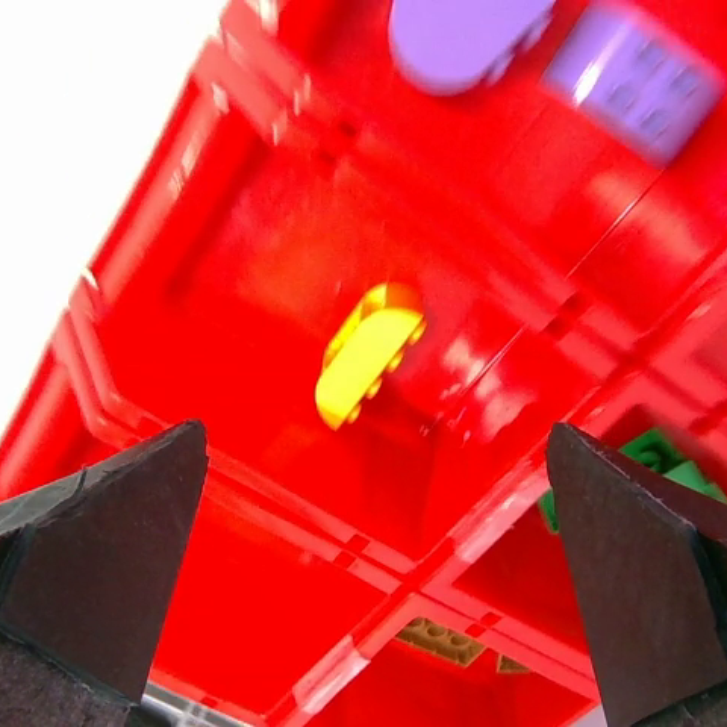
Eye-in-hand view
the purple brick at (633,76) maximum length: 5.9cm
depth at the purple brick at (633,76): 21.0cm
